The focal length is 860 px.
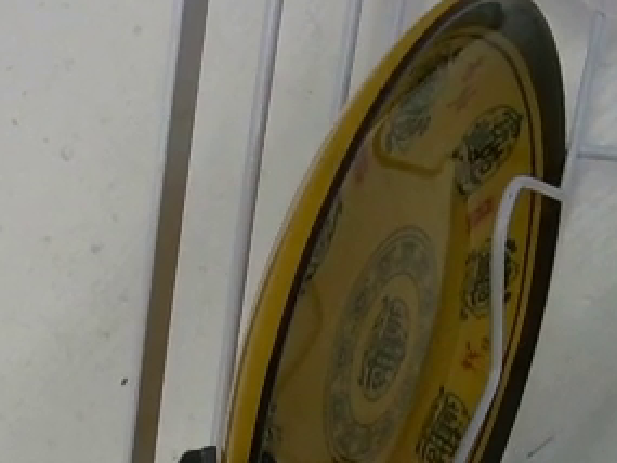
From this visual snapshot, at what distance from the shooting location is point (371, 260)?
6.96 inches

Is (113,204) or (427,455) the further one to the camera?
(113,204)

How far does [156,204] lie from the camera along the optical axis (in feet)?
0.94

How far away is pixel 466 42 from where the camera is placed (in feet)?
0.56

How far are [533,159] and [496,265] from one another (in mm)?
27

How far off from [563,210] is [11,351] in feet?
0.64

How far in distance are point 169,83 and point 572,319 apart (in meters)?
0.15

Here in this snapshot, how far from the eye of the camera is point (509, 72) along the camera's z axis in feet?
0.63

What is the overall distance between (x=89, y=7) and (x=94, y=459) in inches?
6.11

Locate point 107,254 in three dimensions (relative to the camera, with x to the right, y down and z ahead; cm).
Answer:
(-6.9, 0.8, 29.0)

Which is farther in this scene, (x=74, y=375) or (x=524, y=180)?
(x=74, y=375)

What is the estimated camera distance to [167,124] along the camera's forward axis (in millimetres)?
284

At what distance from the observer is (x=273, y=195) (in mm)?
272

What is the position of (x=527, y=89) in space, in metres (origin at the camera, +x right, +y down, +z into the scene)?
(0.049, -0.031, 0.201)

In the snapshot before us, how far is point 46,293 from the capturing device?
0.30 meters

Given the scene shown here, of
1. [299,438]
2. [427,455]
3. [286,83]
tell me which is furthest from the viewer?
[286,83]

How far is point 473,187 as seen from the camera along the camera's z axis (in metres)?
0.20

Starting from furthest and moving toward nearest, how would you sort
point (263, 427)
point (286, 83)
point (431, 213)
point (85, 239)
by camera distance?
point (85, 239)
point (286, 83)
point (431, 213)
point (263, 427)

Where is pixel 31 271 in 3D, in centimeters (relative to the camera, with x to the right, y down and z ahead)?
(-9.9, 1.4, 30.0)

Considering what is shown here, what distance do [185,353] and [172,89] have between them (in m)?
0.09

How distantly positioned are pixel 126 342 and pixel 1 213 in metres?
0.07

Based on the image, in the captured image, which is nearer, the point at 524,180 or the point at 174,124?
the point at 524,180

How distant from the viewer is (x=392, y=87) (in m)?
0.15
